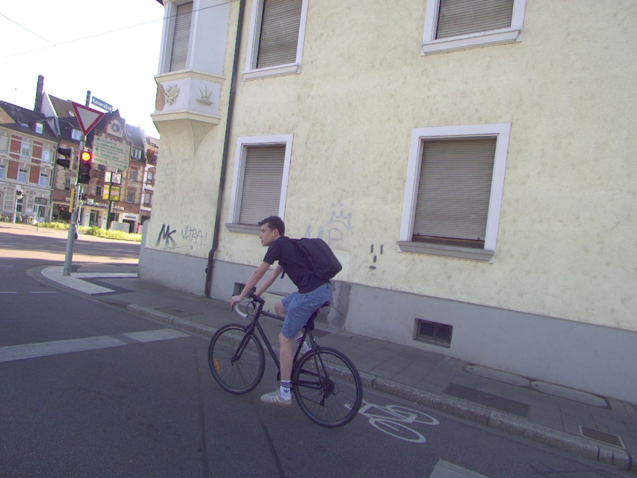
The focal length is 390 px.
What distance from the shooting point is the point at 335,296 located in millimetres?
3518

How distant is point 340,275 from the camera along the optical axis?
3.48 m

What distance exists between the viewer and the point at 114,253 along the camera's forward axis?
19067 millimetres

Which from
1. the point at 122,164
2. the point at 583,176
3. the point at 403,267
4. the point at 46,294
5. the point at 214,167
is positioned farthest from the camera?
the point at 122,164

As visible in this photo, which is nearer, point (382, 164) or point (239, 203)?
point (382, 164)

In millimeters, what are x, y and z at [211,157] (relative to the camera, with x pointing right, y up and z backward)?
(-2550, 1857, -9286)

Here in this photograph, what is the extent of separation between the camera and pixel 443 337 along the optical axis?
8940 mm

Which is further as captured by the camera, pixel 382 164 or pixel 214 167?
pixel 214 167

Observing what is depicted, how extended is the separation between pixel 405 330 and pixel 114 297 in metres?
5.86

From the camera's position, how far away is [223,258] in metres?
8.91

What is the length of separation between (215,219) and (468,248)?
552cm

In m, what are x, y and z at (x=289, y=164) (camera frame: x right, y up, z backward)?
(-0.60, 1.47, -8.11)

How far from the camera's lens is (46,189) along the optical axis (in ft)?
173

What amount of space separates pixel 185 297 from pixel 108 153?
481cm

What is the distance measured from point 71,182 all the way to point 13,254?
50.4 meters

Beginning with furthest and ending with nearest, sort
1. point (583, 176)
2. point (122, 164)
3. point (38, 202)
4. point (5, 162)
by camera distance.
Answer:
point (38, 202)
point (5, 162)
point (122, 164)
point (583, 176)

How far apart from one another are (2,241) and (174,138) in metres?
12.8

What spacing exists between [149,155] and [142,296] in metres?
65.8

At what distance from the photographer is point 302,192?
26.1ft

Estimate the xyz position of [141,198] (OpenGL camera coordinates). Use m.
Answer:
(-29.95, 6.60, -65.43)

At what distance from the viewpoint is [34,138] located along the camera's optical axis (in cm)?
5089

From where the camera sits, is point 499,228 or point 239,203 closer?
point 499,228

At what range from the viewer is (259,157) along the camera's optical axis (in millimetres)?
8781
